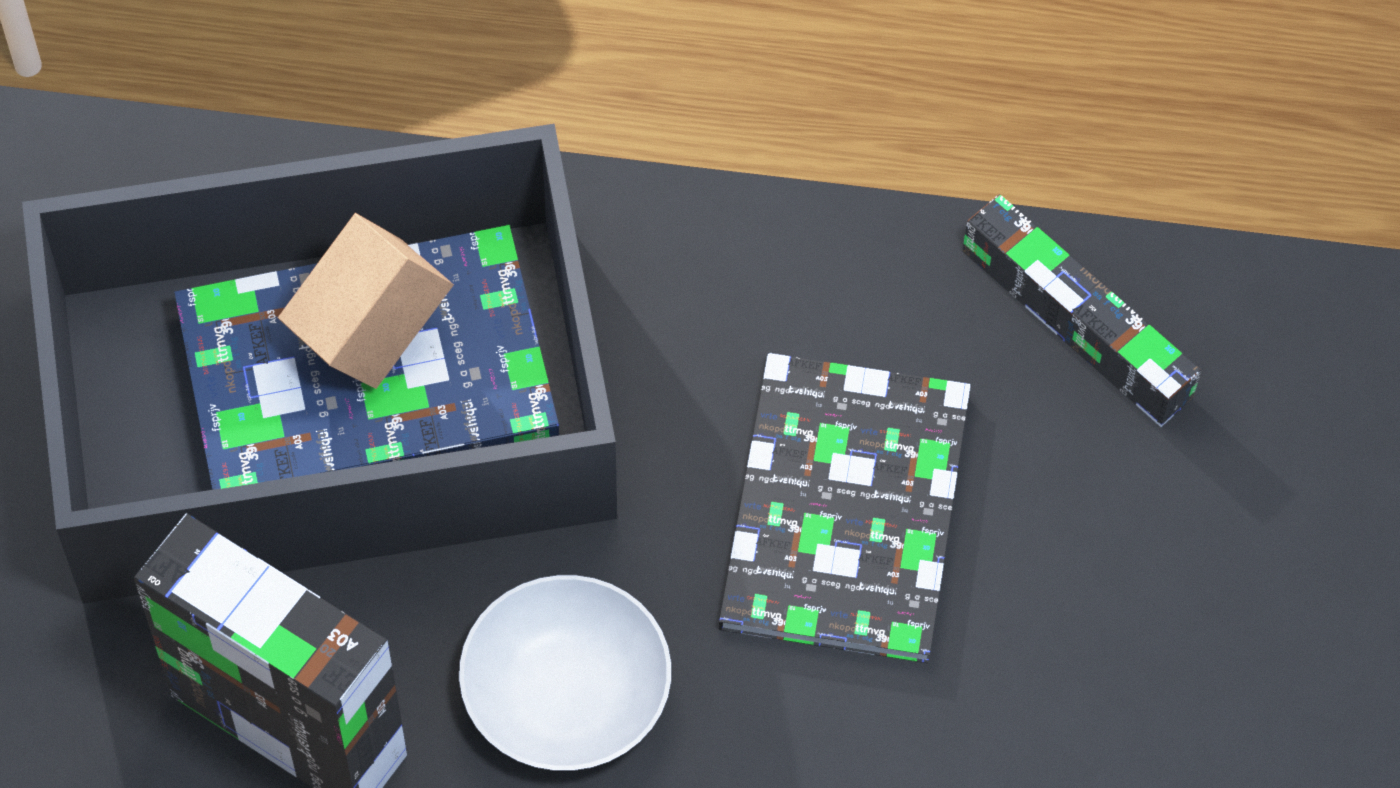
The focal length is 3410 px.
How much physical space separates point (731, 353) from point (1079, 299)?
25.6cm

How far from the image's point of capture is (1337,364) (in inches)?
98.05

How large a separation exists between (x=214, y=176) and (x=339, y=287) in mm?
128

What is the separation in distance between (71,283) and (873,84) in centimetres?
128.7

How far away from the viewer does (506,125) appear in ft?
11.64

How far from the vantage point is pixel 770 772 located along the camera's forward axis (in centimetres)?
233.5

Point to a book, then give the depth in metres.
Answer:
(343, 418), 2.417 metres

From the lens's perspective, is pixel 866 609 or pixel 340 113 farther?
pixel 340 113

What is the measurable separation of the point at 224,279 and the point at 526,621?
36.2cm

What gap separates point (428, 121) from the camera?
3549mm

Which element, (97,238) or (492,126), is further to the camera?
(492,126)

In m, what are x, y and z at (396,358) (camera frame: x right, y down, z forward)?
(-0.214, -0.025, 2.408)

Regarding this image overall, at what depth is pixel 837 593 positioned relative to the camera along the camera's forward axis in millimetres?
2383

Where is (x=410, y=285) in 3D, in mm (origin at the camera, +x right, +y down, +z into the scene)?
(-202, -76, 2373)

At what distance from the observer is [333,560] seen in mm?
2401

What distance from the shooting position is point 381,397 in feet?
7.96

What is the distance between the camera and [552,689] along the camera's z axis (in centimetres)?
235.8
